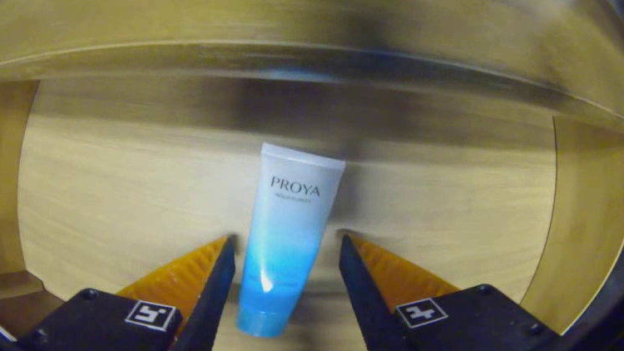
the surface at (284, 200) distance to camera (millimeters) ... 112
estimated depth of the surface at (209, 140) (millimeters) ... 147
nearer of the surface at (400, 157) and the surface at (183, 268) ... surface at (183, 268)
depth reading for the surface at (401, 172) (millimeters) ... 158
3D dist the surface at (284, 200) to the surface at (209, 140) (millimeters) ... 70
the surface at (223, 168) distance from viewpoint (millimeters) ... 151
